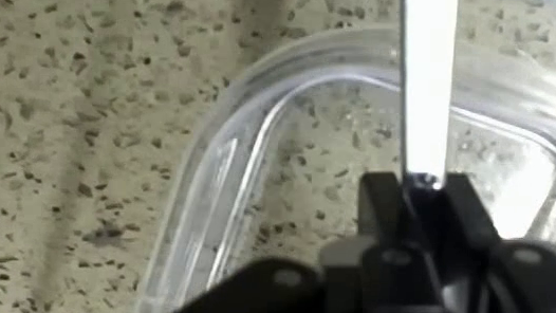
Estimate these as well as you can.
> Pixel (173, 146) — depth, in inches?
~9.2 in
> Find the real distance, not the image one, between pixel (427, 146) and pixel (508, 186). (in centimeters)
~8.5 cm
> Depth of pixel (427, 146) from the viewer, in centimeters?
~15.8 cm
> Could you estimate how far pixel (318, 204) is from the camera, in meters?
~0.236 m
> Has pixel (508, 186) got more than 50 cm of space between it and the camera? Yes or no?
No
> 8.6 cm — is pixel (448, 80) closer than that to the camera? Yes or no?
No
